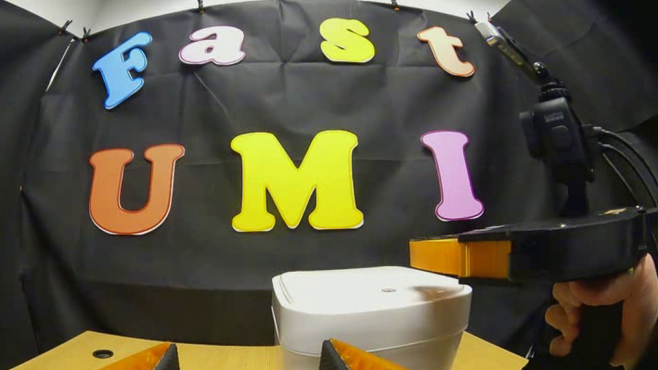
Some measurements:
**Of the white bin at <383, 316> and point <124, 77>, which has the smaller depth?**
When the white bin at <383, 316> and point <124, 77> are compared by distance to the camera, the closer is the white bin at <383, 316>.

